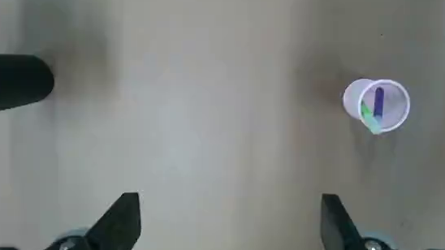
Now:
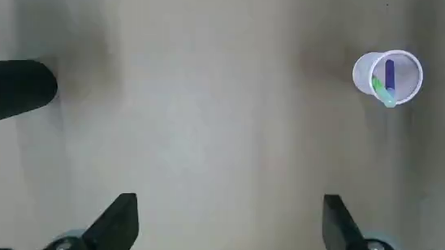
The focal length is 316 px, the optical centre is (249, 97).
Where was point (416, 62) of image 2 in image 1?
[405, 93]
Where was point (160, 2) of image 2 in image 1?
[164, 10]
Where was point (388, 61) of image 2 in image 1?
[378, 89]
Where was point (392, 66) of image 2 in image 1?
[382, 94]
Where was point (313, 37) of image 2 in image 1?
[309, 59]
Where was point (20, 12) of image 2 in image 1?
[25, 7]
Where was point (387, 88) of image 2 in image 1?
[375, 114]
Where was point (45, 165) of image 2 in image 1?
[32, 159]
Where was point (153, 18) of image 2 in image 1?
[155, 25]
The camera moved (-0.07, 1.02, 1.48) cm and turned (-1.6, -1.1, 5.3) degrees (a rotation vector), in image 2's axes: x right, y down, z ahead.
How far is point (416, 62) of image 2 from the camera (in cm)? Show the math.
Same point in image 1: (405, 93)
Lens distortion: small
Without the rotation = (405, 93) rotated by (1.6, 1.1, -5.3) degrees = (411, 69)
Shift in y = 69 - 62 = 7 px, too small to triangulate
Depth by eye: about 51.5 cm
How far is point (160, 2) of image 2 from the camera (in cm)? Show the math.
Same point in image 1: (164, 10)
Lens distortion: small
Without the rotation = (164, 10) rotated by (1.6, 1.1, -5.3) degrees = (162, 9)
Shift in y = 9 - 2 = 7 px, too small to triangulate
Depth by eye: about 59.1 cm
